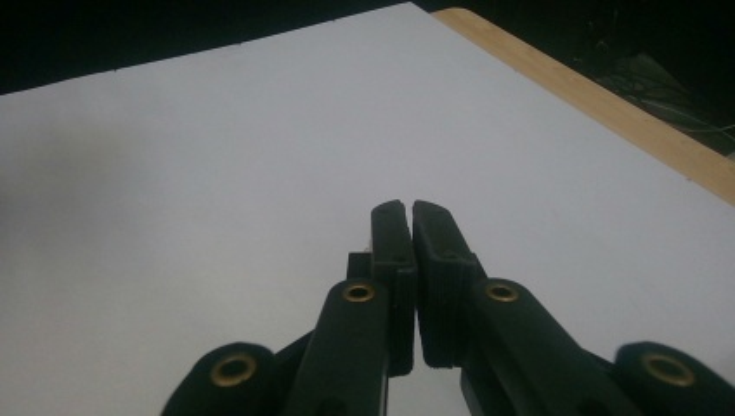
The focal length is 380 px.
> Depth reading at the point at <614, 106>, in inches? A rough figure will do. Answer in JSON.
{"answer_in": 17}
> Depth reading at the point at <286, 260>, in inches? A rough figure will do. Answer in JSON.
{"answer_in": 10}
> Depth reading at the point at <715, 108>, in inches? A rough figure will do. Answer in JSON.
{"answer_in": 60}
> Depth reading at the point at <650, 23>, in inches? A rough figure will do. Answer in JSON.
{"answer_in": 64}
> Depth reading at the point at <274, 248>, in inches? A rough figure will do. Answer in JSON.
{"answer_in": 10}
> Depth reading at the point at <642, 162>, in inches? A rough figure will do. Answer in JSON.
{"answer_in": 13}
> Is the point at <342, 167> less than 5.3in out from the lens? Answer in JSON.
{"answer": false}
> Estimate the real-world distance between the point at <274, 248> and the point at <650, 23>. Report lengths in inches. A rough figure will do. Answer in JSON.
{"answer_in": 81}
